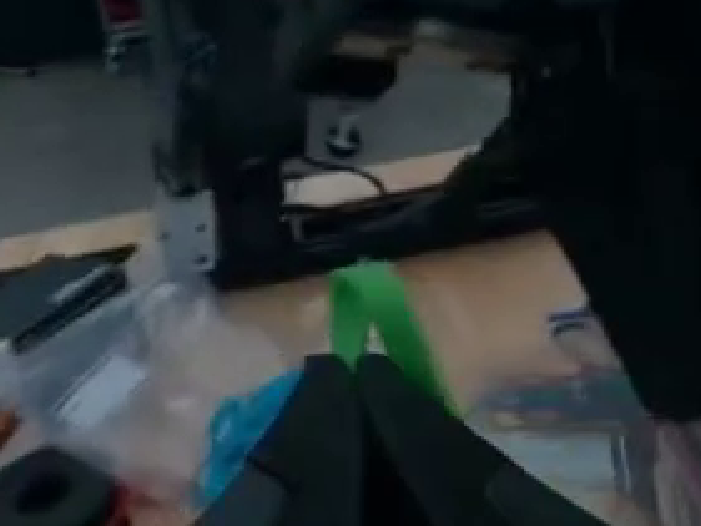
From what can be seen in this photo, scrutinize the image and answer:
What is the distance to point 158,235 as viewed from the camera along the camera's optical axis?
612mm

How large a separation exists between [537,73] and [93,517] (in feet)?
0.922

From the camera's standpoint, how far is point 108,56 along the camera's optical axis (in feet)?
13.314

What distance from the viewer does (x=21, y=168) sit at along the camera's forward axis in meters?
3.091

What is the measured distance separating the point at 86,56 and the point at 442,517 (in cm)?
443.3

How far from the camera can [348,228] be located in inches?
24.04

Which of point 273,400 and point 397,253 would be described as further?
point 397,253

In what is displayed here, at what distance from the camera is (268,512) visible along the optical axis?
6.5cm

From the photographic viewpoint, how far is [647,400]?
0.196 metres

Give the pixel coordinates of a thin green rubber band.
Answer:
(375, 320)

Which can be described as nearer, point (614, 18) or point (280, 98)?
point (614, 18)

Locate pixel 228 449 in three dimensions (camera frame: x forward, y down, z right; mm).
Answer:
(374, 87, -57)

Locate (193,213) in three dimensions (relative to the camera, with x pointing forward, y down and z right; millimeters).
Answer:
(622, -39, -123)

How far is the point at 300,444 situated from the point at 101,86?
164.85 inches

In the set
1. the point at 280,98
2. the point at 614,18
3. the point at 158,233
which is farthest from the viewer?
the point at 158,233

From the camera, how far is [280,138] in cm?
53.6

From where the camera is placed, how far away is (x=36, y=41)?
13.189ft

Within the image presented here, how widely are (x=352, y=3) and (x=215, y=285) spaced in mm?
445
